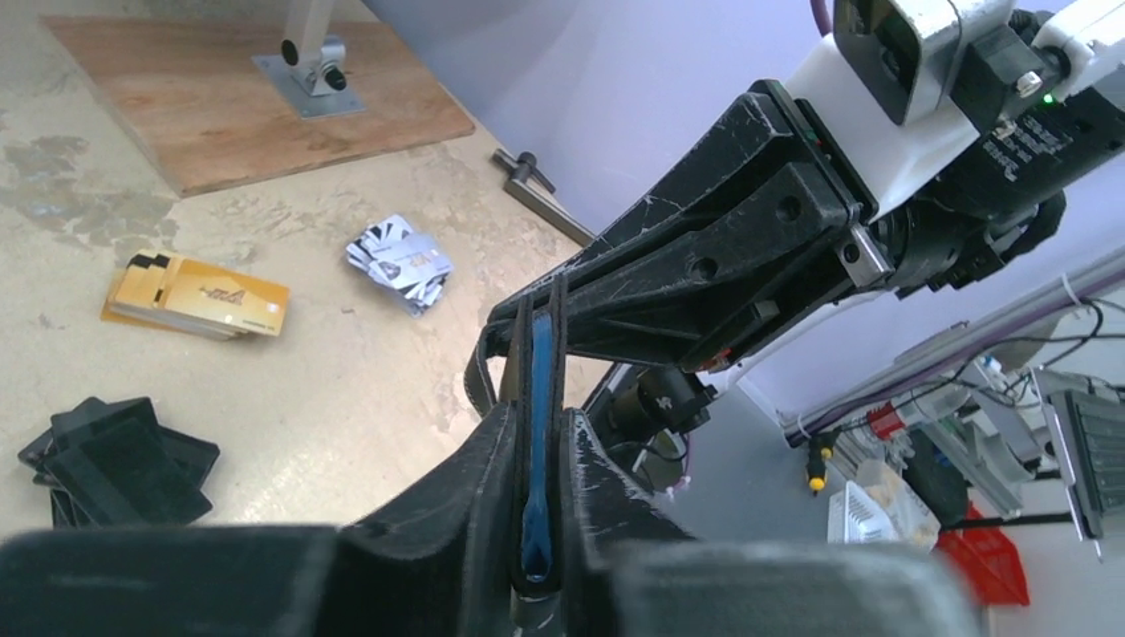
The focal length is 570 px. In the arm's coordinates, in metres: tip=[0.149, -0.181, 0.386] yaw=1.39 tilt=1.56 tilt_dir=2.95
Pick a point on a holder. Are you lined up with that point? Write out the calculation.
Holder: at (537, 360)
Spot straight below the gripper: below the image
Error right in the image ≈ -0.012 m
Error up in the image ≈ 0.004 m
Image right, in the arm's axes = (cos(yaw), sin(yaw)) = (cos(1.39), sin(1.39)) = (0.180, 0.984)
Image up, in the arm's axes = (-sin(yaw), cos(yaw)) = (-0.984, 0.180)
Move = error right * image right + error up * image up = -0.012 * (0.180, 0.984) + 0.004 * (-0.984, 0.180) = (-0.006, -0.011) m
Target = tip + move = (0.149, -0.181) + (-0.006, -0.011) = (0.143, -0.192) m
Length of the move = sqrt((-0.006)^2 + (-0.011)^2) = 0.013 m
Lined up (within 0.02 m)? 0.013 < 0.02, so yes
